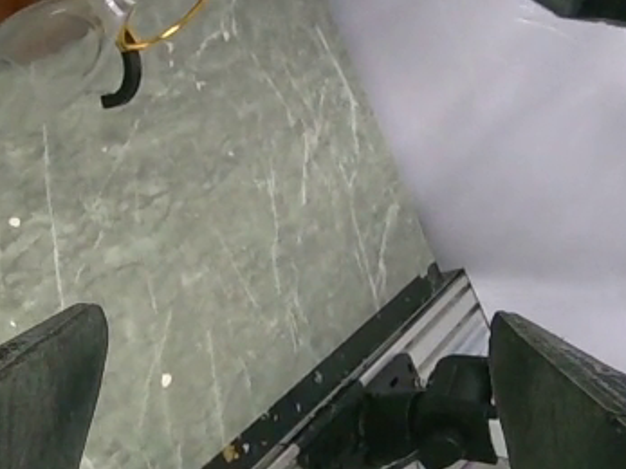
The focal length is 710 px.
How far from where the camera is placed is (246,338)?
602 millimetres

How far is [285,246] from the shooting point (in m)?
0.67

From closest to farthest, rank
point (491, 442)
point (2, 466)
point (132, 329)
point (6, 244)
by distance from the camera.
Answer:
1. point (2, 466)
2. point (6, 244)
3. point (132, 329)
4. point (491, 442)

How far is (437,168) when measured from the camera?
0.87 m

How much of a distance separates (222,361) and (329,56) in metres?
0.39

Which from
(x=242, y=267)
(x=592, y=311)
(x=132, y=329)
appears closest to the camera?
(x=132, y=329)

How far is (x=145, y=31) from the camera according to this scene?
1.970 ft

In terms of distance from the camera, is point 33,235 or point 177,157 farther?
point 177,157

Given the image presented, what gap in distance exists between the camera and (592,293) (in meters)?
0.83

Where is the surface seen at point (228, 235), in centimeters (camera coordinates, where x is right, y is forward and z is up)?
(-7.4, 61.6, -0.1)

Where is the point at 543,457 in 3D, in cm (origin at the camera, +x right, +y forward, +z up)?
(3.8, 11.6, -3.6)

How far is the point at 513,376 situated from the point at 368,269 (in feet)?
2.06

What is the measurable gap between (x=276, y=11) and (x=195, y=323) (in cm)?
36.3

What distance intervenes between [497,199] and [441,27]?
210 mm

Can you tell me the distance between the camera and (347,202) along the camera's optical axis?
2.486 ft

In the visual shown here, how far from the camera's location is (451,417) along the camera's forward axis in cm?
57.9

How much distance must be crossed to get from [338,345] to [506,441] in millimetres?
559

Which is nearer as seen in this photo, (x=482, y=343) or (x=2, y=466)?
(x=2, y=466)

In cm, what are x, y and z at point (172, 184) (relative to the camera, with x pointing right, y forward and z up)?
(-11.6, 58.1, 4.1)

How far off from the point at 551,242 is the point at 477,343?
0.16 m

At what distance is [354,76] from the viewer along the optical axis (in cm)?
83.3

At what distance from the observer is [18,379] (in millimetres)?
102

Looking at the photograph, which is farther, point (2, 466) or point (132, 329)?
point (132, 329)
